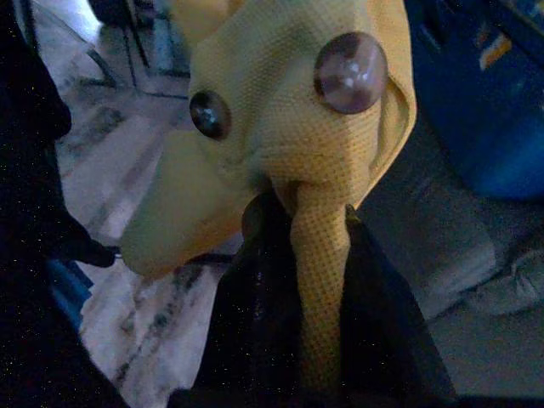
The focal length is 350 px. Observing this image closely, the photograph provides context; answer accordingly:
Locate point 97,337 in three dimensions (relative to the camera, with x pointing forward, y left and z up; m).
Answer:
(0.713, 0.361, -0.284)

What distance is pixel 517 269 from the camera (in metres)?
0.443

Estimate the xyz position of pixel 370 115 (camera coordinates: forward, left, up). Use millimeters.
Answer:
(61, -18, 15)

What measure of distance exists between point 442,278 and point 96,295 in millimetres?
698

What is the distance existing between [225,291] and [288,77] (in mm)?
41

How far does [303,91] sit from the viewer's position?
6.1 cm

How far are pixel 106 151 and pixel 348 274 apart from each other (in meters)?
1.062

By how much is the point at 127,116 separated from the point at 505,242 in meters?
1.053

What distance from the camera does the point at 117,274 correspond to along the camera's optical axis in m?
0.795

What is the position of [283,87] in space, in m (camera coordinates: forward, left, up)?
(0.065, -0.002, 0.021)

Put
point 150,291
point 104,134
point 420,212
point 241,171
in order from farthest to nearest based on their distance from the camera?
point 104,134 > point 150,291 > point 420,212 > point 241,171

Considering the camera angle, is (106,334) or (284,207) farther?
(106,334)

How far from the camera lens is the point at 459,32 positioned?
51.2 centimetres

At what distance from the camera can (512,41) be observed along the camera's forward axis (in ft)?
1.385

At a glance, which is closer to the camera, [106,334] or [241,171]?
[241,171]

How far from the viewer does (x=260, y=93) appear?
0.073 metres

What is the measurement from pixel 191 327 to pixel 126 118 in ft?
2.271

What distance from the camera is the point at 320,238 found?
0.199ft

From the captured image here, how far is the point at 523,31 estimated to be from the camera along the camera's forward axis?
0.409 meters

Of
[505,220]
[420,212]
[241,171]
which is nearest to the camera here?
[241,171]

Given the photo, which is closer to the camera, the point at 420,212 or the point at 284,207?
the point at 284,207

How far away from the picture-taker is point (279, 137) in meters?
0.063

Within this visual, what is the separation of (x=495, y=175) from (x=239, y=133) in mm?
478
